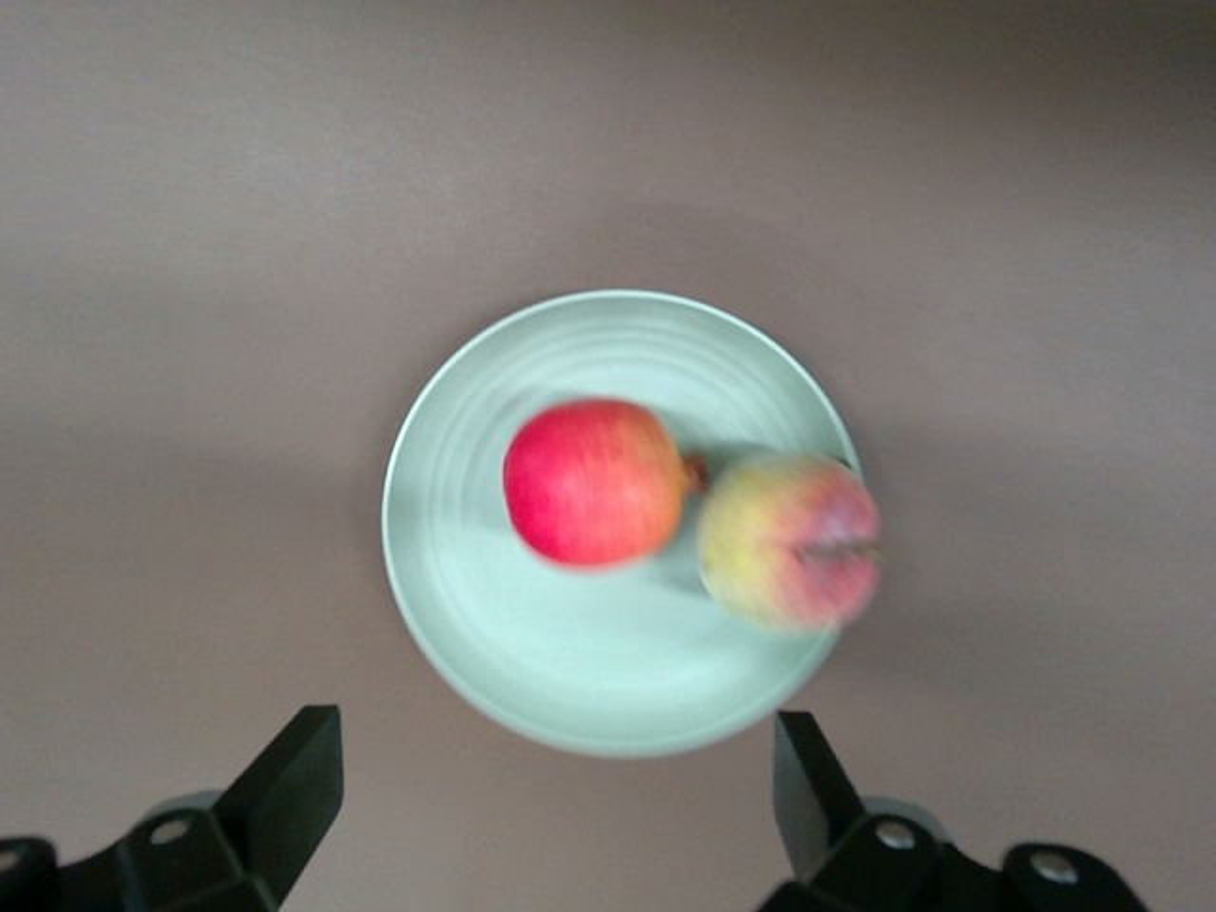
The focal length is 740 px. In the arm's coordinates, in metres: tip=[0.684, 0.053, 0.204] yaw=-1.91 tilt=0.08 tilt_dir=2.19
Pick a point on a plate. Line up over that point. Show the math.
Plate: at (550, 684)
Spot straight below the gripper: (594, 563)
Error right in the picture ≈ -0.029 m
Error up in the picture ≈ -0.094 m
Picture right, in the arm's axes = (cos(yaw), sin(yaw)) = (cos(-1.91), sin(-1.91)) = (-0.333, -0.943)
Picture up, in the arm's axes = (-sin(yaw), cos(yaw)) = (0.943, -0.333)
Move = error right × picture right + error up × picture up = -0.029 × (-0.333, -0.943) + (-0.094) × (0.943, -0.333) = (-0.079, 0.059) m
New position = tip + move = (0.684, 0.053) + (-0.079, 0.059) = (0.605, 0.112) m
Distance to move = √((-0.079)² + 0.059²) = 0.099 m
Already lined up (within 0.02 m)? 0.099 ≥ 0.02, so no
